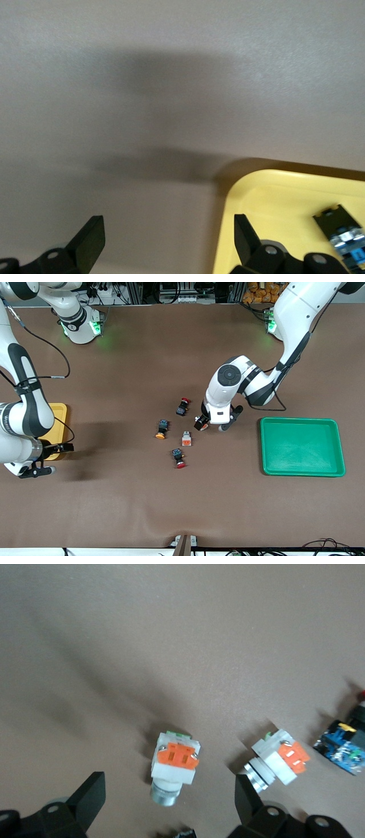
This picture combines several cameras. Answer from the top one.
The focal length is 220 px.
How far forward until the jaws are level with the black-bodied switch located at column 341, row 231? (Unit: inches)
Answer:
The black-bodied switch located at column 341, row 231: 0.8 in.
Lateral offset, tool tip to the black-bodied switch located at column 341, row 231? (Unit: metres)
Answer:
Roughly 0.148 m to the right.
